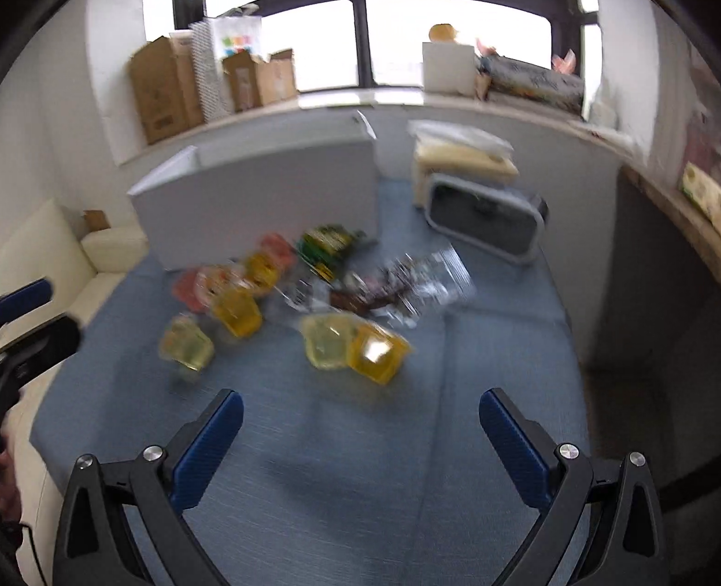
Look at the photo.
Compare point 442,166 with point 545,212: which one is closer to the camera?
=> Point 545,212, by the look of it.
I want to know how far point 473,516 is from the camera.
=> That's 117 millimeters.
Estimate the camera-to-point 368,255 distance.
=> Point 368,255 sits about 299 millimeters away.
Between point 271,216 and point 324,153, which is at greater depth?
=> Point 271,216 is more distant.
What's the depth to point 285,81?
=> Roughly 743 millimeters.
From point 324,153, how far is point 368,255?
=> Straight line: 116 millimeters.
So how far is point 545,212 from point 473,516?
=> Roughly 275 millimeters.
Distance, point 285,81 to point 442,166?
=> approx 787 millimeters
